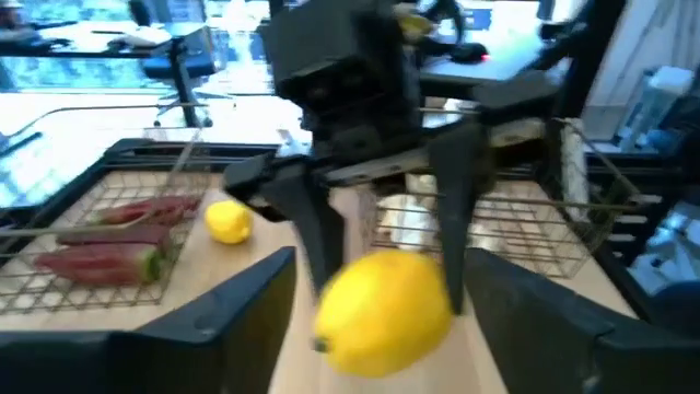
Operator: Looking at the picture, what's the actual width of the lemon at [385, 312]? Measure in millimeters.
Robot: 60
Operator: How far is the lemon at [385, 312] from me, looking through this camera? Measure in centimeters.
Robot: 14.2
